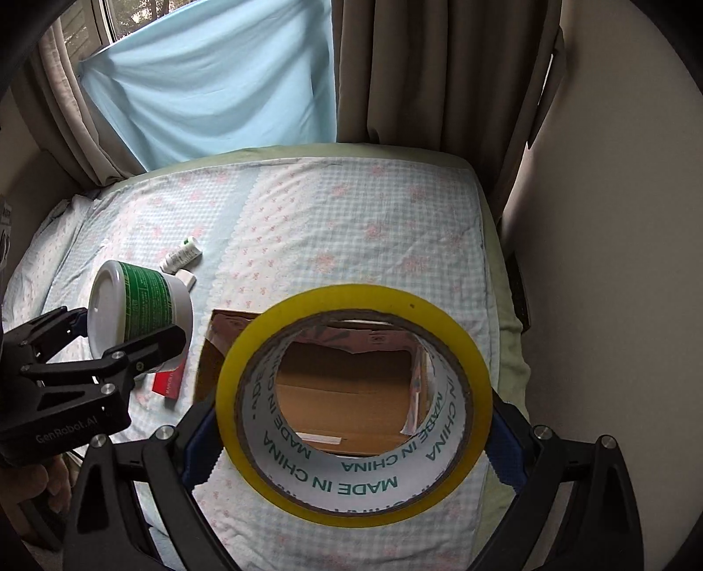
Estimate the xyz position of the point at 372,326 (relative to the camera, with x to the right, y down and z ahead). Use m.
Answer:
(0.027, 0.034, 0.352)

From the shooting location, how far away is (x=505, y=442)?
0.071m

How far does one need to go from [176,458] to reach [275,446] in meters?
0.048

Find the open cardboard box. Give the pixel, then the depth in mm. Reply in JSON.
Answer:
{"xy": [352, 395], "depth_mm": 405}

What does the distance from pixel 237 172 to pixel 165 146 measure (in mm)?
696

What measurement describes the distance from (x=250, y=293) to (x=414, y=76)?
680 mm

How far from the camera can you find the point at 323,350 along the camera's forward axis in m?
0.436

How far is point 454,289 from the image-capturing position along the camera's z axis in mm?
476

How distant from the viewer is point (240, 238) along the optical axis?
56.3 cm

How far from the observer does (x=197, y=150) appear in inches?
36.83

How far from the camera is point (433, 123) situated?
0.635 metres

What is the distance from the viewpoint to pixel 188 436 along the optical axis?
6.7 cm

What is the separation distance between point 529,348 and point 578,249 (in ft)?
0.972

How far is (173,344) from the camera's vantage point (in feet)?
0.399

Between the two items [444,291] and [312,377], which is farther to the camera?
[444,291]

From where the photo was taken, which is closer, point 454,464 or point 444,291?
point 454,464

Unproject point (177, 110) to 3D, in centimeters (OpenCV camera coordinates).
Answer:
(-72.9, -79.4, 73.5)

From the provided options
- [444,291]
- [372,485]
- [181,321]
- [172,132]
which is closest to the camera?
[372,485]
